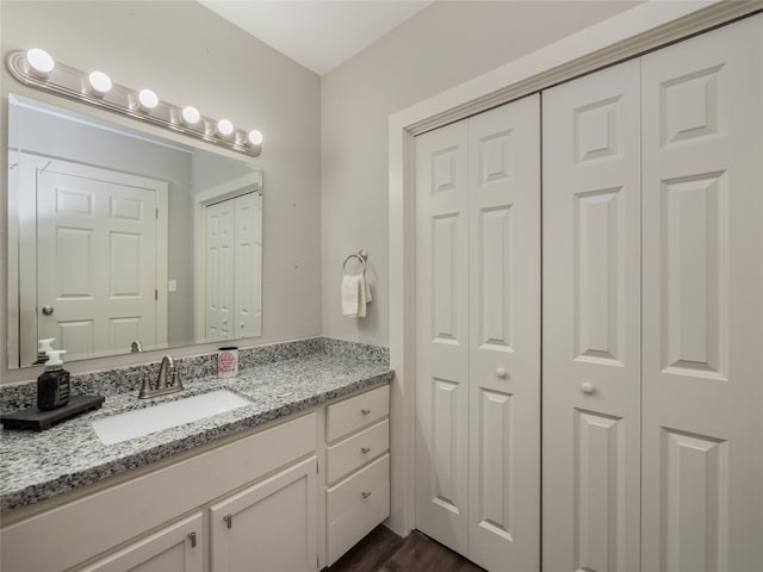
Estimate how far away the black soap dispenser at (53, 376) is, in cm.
103.4
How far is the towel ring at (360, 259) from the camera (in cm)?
179.4
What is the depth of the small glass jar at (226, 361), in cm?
150.8
